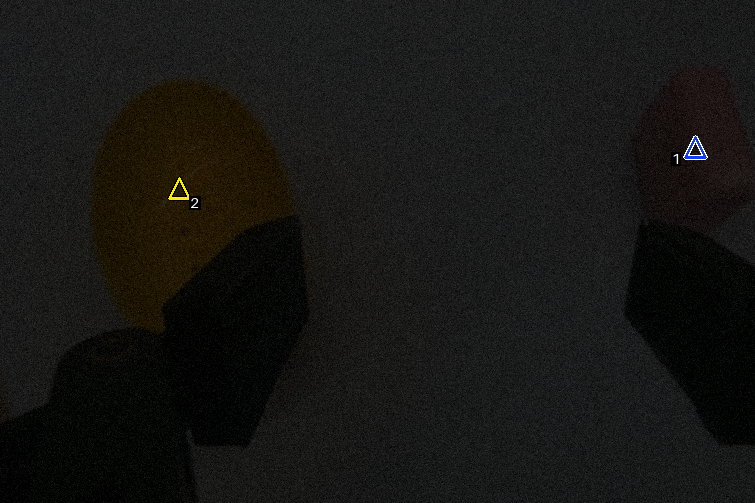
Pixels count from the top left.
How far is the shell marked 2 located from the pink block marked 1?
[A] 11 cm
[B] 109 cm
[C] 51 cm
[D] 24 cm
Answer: D
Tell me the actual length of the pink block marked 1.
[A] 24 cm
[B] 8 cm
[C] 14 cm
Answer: B
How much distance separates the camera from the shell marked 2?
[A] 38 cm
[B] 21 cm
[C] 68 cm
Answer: B
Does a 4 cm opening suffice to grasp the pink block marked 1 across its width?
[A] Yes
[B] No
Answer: B
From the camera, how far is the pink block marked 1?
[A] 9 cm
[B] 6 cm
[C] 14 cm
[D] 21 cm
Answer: D
